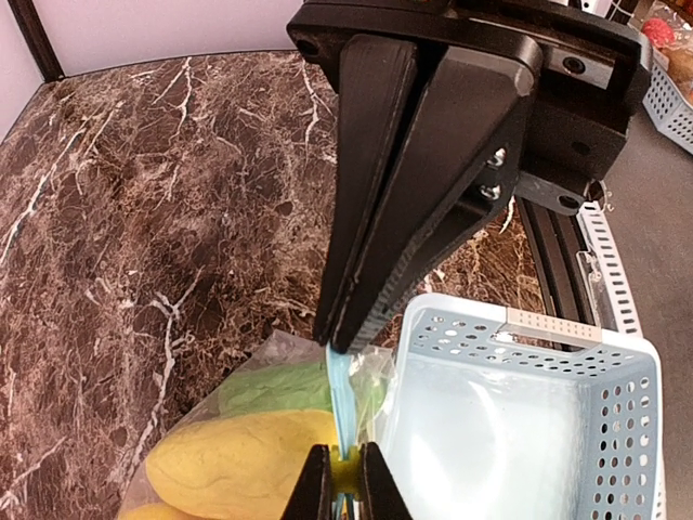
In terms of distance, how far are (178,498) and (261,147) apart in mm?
338

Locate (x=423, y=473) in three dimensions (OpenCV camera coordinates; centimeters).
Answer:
(6.3, 15.5, 23.6)

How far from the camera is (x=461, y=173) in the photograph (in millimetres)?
74

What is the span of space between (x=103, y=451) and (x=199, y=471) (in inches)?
7.39

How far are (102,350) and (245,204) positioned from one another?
7.42 inches

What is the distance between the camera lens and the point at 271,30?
0.503 metres

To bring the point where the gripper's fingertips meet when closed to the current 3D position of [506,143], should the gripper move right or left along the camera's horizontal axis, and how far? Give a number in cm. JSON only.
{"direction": "right", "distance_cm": 3.8}

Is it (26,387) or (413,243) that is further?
(26,387)

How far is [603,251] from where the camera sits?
33.7 centimetres

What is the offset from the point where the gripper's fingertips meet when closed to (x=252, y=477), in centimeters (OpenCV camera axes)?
(-3.2, 2.2, 2.2)

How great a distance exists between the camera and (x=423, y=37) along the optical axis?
0.074 meters

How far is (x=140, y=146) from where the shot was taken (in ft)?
1.238

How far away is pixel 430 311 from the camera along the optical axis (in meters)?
0.216

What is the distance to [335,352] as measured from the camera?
9.6 cm

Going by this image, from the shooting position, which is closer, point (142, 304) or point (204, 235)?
point (142, 304)

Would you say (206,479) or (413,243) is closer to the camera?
(413,243)

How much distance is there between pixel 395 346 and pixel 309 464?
0.213 metres

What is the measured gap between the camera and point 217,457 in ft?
0.391

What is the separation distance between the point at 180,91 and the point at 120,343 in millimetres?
333

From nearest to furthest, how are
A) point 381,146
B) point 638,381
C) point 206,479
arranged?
1. point 381,146
2. point 206,479
3. point 638,381

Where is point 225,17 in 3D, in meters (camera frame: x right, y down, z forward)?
(-0.174, -0.380, 0.477)

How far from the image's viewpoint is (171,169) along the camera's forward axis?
361mm

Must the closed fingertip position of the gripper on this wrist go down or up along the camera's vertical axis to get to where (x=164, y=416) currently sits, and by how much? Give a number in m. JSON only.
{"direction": "down", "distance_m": 0.065}

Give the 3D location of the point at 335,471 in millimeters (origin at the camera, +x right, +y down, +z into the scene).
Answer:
(-1, 53, 84)

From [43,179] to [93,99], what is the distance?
0.501ft

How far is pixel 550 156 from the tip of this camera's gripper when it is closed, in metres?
0.109

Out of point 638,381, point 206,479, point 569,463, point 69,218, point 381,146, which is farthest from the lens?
point 69,218
